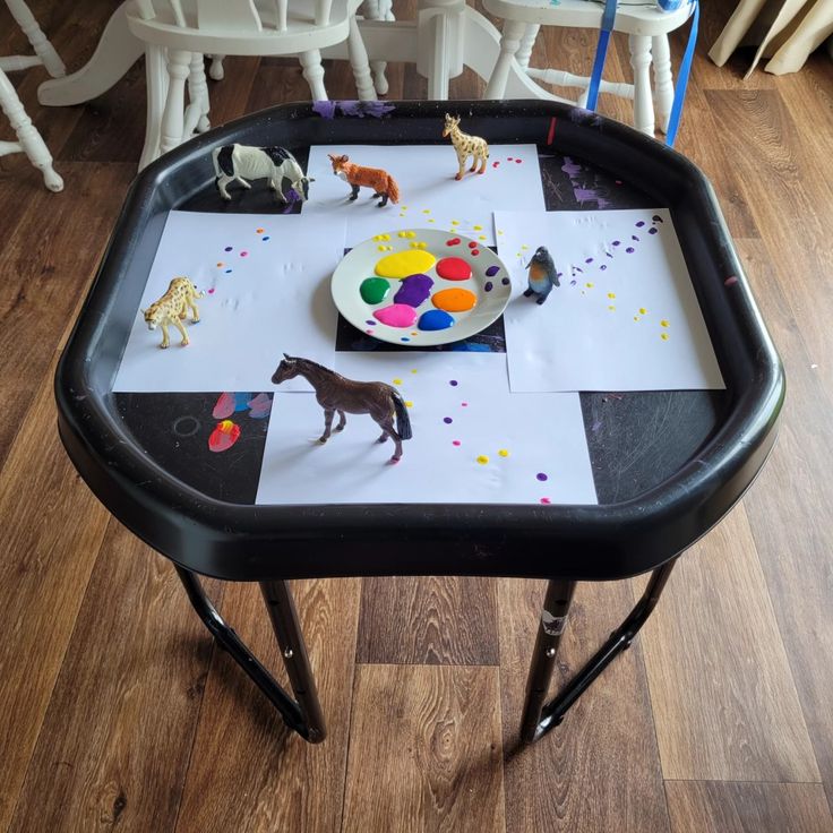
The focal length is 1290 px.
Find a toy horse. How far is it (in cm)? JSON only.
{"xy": [351, 400], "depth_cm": 123.3}
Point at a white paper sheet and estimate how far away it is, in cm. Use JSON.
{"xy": [440, 447], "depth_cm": 124.8}
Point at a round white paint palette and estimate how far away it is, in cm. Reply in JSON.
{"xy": [441, 249], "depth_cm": 143.2}
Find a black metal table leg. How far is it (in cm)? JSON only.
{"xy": [593, 668], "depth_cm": 159.6}
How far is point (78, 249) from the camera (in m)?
2.25
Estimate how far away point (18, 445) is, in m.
1.91
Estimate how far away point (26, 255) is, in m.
2.24
